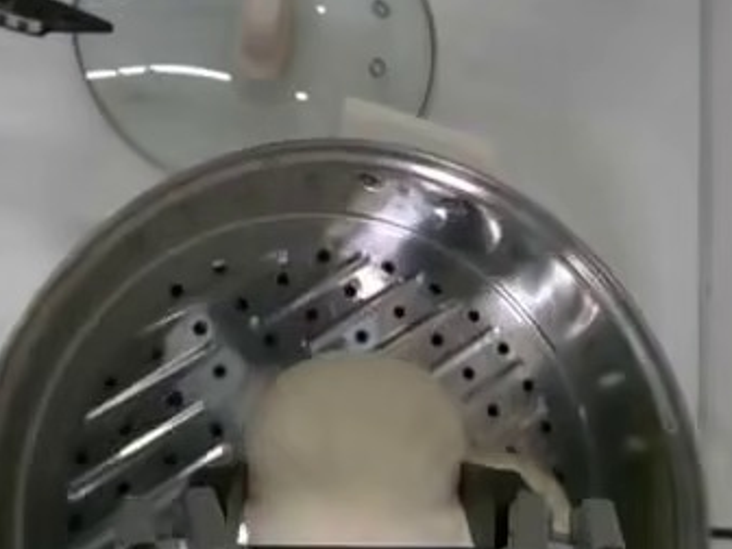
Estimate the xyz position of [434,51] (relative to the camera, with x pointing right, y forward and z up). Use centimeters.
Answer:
(5.4, 58.6, 17.8)

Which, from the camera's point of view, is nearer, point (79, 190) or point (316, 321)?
point (316, 321)

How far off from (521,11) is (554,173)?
147mm

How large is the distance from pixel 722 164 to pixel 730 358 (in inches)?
6.54

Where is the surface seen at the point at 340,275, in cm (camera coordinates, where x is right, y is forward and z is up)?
(-1.3, 34.5, -0.1)

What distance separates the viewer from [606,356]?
324mm

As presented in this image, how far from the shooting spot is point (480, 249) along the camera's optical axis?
338mm

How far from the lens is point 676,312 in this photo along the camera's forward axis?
578mm

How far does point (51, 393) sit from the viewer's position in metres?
0.286

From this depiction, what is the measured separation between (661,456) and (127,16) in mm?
470

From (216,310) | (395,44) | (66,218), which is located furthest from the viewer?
(395,44)

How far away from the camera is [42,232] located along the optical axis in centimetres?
48.0

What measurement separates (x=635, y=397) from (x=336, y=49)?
366mm

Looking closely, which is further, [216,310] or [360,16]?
[360,16]

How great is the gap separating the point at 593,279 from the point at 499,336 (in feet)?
0.177

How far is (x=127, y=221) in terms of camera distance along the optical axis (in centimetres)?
28.2

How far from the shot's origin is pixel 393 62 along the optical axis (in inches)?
22.46

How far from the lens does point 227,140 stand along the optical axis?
527 mm

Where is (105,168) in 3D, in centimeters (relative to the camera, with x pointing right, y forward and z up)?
(-18.6, 50.2, 7.5)

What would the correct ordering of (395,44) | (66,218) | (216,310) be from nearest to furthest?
(216,310), (66,218), (395,44)

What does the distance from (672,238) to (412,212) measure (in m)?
0.344

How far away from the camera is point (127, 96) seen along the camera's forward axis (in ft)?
1.700

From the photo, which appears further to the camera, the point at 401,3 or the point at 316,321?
the point at 401,3
